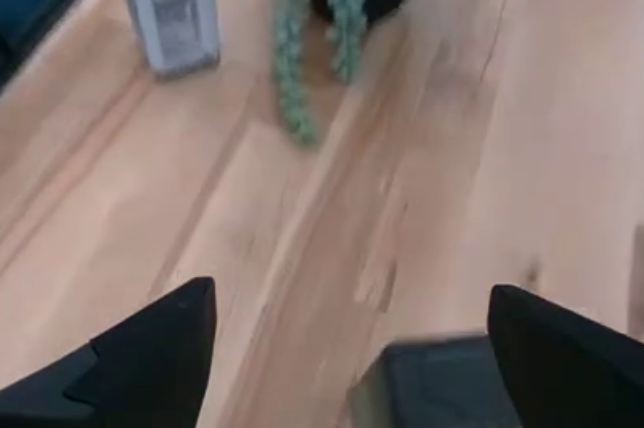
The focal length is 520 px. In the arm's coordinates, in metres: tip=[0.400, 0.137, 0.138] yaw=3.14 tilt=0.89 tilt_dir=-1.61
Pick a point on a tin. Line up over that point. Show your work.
Tin: at (436, 393)
Going straight down, the gripper lands at: (314, 417)
Offset right in the picture ≈ 0.032 m
Offset up in the picture ≈ -0.006 m, ignoring height (the point only appears above the landing spot because of the viewpoint)
Picture right, in the arm's axes = (cos(yaw), sin(yaw)) = (cos(3.14), sin(3.14)) = (-1.000, 0.002)
Picture up, in the arm's axes = (-sin(yaw), cos(yaw)) = (-0.002, -1.000)
Move = offset right · picture right + offset up · picture up = 0.032 · (-1.000, 0.002) + (-0.006) · (-0.002, -1.000) = (-0.032, 0.006) m
Target = tip + move = (0.400, 0.137) + (-0.032, 0.006) = (0.368, 0.143) m
Distance to move = √((-0.032)² + 0.006²) = 0.033 m
Lined up already (within 0.02 m)? 0.033 ≥ 0.02, so no
